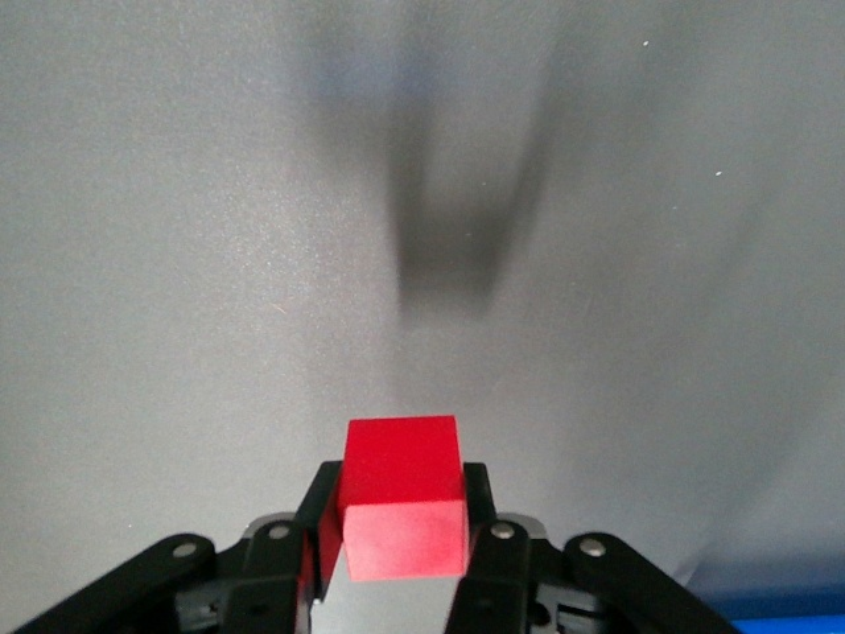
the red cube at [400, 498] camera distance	137 millimetres.
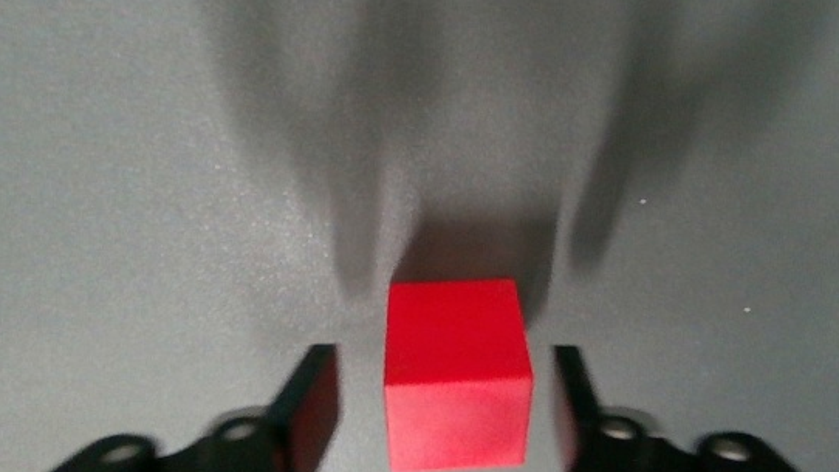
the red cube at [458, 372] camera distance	142 millimetres.
